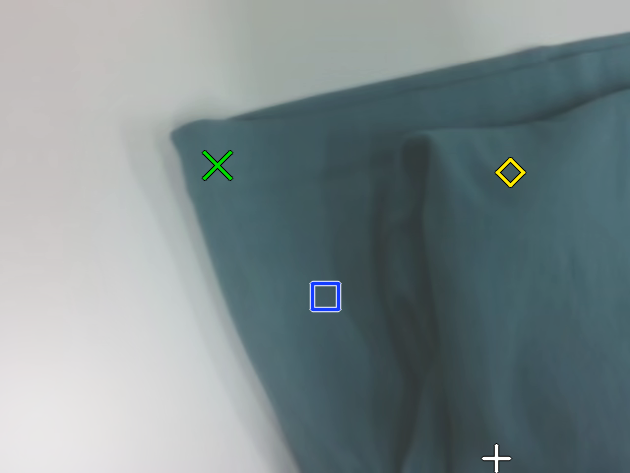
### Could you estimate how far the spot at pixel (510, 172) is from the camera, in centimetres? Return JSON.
{"result_cm": 20.5}

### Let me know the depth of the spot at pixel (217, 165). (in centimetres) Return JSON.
{"result_cm": 17.5}

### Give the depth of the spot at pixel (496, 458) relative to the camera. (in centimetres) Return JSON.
{"result_cm": 19.3}

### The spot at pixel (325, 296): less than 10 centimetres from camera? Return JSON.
{"result": false}

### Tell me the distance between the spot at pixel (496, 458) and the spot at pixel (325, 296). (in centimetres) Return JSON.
{"result_cm": 7.5}

